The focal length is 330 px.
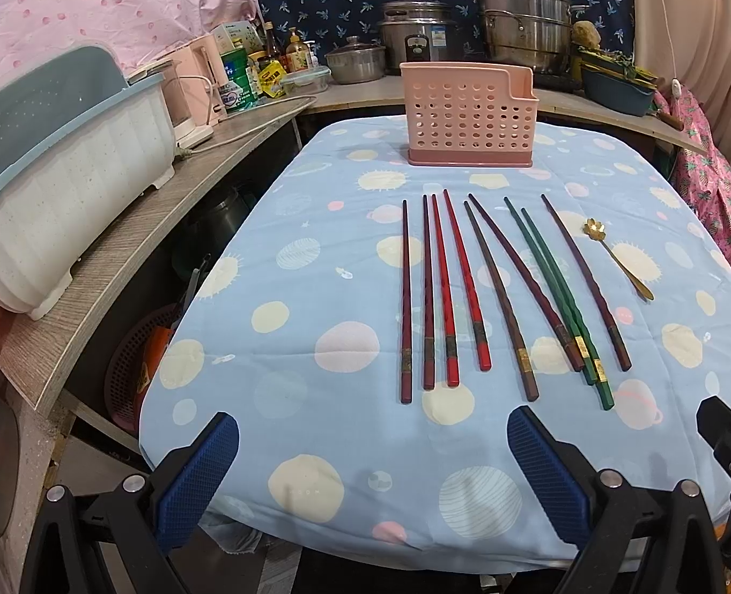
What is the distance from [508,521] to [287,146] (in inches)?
32.87

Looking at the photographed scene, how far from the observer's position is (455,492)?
163mm

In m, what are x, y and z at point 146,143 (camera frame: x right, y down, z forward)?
(-0.317, -0.226, 0.362)

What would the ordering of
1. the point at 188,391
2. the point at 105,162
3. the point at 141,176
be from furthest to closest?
1. the point at 141,176
2. the point at 105,162
3. the point at 188,391

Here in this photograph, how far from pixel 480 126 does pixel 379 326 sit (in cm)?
31.6

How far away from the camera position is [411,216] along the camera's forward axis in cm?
34.6

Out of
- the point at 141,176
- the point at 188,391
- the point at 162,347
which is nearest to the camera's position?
the point at 188,391

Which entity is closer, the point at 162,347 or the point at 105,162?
the point at 105,162

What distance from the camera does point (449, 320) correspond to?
245 millimetres

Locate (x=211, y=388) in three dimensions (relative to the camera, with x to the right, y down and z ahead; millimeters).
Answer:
(-123, 72, 236)

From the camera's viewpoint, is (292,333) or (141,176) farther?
(141,176)

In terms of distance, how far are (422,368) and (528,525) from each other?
0.426 ft

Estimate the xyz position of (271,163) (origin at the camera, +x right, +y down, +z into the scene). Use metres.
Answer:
(-0.242, -0.344, 0.777)

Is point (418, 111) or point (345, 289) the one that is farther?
point (418, 111)

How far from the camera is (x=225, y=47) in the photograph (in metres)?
0.85

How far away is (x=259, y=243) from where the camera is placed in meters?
0.35

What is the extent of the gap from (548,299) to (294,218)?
0.940 feet

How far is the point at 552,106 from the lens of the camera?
0.56 m

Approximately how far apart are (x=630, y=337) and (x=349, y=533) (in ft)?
0.86

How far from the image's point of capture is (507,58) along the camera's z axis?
2.229 ft

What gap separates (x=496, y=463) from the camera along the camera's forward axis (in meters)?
0.17

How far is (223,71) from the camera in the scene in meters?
0.59

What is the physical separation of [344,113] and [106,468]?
831mm
